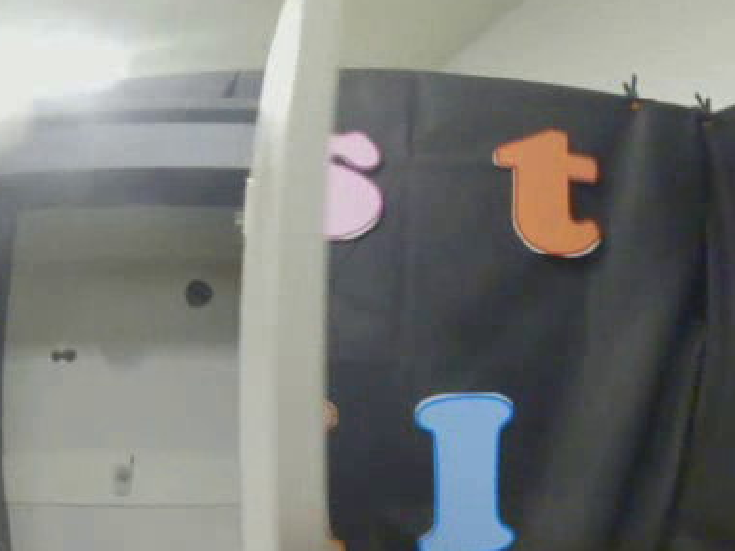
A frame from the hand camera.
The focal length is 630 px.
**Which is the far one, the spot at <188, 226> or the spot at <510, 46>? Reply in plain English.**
When the spot at <188, 226> and the spot at <510, 46> are compared by camera distance, the farther is the spot at <510, 46>.

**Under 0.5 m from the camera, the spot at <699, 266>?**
no

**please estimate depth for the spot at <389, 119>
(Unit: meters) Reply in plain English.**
The spot at <389, 119> sits 1.146 m from the camera.

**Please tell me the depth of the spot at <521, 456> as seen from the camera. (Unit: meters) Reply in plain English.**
The spot at <521, 456> lies at roughly 0.981 m from the camera.

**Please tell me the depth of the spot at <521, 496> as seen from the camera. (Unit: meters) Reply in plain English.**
The distance between the lens and the spot at <521, 496> is 0.965 m.

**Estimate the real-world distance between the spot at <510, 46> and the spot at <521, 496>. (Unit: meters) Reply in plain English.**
The Euclidean distance from the spot at <510, 46> to the spot at <521, 496> measures 2.130 m.

